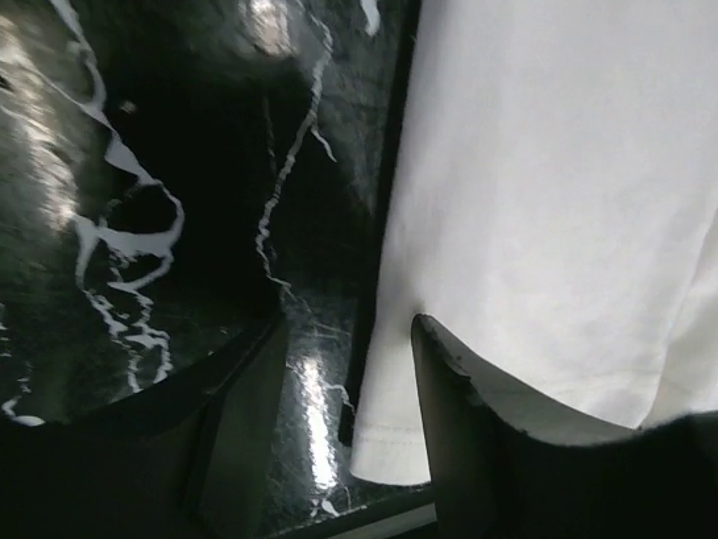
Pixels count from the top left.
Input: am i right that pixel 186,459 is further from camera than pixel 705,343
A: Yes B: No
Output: B
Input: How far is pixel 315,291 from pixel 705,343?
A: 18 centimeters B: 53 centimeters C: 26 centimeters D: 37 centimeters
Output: A
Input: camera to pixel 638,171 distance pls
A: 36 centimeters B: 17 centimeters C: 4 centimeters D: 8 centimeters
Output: B
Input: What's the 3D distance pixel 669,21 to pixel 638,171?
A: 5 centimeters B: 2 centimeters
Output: A
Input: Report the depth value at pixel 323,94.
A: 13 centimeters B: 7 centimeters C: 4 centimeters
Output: A
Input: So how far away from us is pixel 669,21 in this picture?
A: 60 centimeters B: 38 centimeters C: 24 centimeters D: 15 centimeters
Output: D
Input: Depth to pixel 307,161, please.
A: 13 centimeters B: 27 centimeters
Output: A
